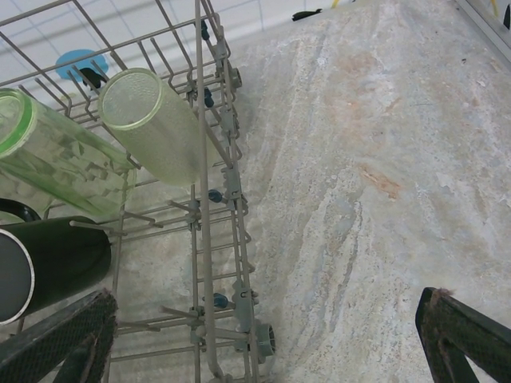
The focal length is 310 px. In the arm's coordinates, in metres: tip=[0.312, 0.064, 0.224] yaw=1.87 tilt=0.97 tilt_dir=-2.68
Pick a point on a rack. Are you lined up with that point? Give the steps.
Rack: at (252, 339)
Where the gripper would land if it went straight down: (321, 343)
Gap right in the image ≈ -0.042 m
Gap up in the image ≈ -0.002 m
Image right, in the arm's axes = (cos(yaw), sin(yaw)) = (cos(1.87), sin(1.87)) = (-0.295, 0.956)
Image up, in the arm's axes = (-sin(yaw), cos(yaw)) = (-0.956, -0.295)
Move = gap right × image right + gap up × image up = -0.042 × (-0.295, 0.956) + (-0.002) × (-0.956, -0.295) = (0.014, -0.040) m
Target = tip + move = (0.312, 0.064) + (0.014, -0.040) = (0.326, 0.024) m
Distance to move = √(0.014² + (-0.040)²) = 0.042 m
Lined up (within 0.02 m)? 0.042 ≥ 0.02, so no
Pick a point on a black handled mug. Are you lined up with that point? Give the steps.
Black handled mug: at (52, 258)
Where the gripper would land if it went straight down: (321, 343)
Gap right in the image ≈ -0.211 m
Gap up in the image ≈ 0.060 m
Image right, in the arm's axes = (cos(yaw), sin(yaw)) = (cos(1.87), sin(1.87)) = (-0.295, 0.956)
Image up, in the arm's axes = (-sin(yaw), cos(yaw)) = (-0.956, -0.295)
Move = gap right × image right + gap up × image up = -0.211 × (-0.295, 0.956) + 0.060 × (-0.956, -0.295) = (0.005, -0.219) m
Target = tip + move = (0.312, 0.064) + (0.005, -0.219) = (0.317, -0.155) m
Distance to move = √(0.005² + (-0.219)²) = 0.219 m
Lined up (within 0.02 m)? 0.219 ≥ 0.02, so no
